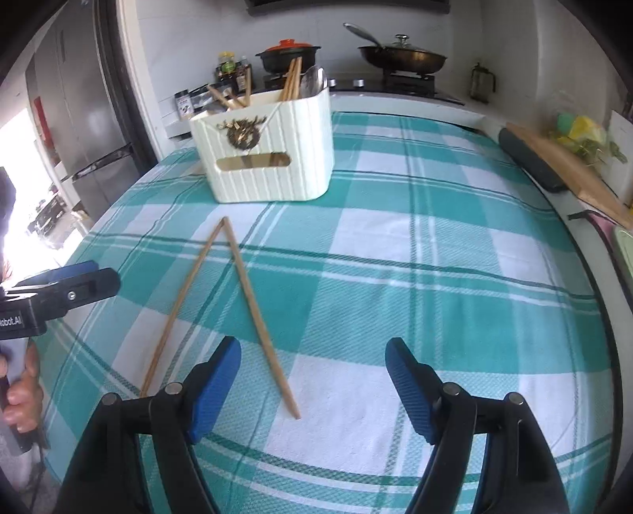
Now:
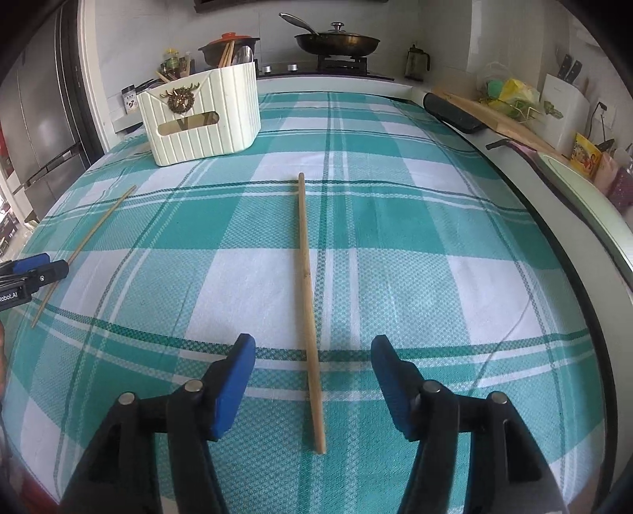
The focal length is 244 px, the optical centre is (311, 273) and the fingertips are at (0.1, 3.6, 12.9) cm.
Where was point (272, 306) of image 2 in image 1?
[354, 432]
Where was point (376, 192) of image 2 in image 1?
[465, 287]
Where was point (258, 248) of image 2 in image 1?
[342, 362]
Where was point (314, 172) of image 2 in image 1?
[401, 249]
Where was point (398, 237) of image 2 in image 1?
[482, 354]
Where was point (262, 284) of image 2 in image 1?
[346, 406]
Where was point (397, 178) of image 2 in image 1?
[485, 263]
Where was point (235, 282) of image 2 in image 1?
[317, 399]
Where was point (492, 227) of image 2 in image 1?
[563, 330]
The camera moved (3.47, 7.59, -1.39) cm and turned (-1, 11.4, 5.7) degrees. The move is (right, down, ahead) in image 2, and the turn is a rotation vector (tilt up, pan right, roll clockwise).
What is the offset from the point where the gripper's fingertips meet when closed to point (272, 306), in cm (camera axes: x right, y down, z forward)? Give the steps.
Match in image 1: (354, 432)
Lens distortion: too large to triangulate
Depth by eye ≈ 14.7 cm
Right of the camera = (x − centre x) × depth ÷ focal length = (272 − 311) × 14.7 ÷ 244 = -2.3 cm
Down from the camera = (y − centre y) × depth ÷ focal length = (306 − 273) × 14.7 ÷ 244 = 2.0 cm
Offset = (right, down, depth) − fingertips = (-2.3, 2.0, 14.7) − (0.1, 3.6, 12.9) = (-2.4, -1.6, 1.8) cm
Between the fingers? no
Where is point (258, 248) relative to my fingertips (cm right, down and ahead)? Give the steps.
Match in image 1: (342, 362)
Lens distortion: small
Corrected for the turn = (342, 362) rotated by (1, -11.4, -5.7) degrees = (302, 355)
Disparity in y = 355 − 248 = 107 px
Pixels from centre = 355 − 273 = 82 px
Depth = (focal length × move down − pixels from centre × move ahead) ÷ disparity = (244 × 7.59 − 82 × (-1.39)) ÷ 107 = (1851.96 − (-113.98)) ÷ 107 = 1965.94 ÷ 107 = 18.4 cm
Right of the camera = (x − centre x) × depth ÷ focal length = (258 − 311) × 18.4 ÷ 244 = -4.0 cm
Down from the camera = (y − centre y) × depth ÷ focal length = (248 − 273) × 18.4 ÷ 244 = -1.9 cm
Offset = (right, down, depth) − fingertips = (-4.0, -1.9, 18.4) − (0.1, 3.6, 12.9) = (-4.1, -5.5, 5.5) cm
Between the fingers? no
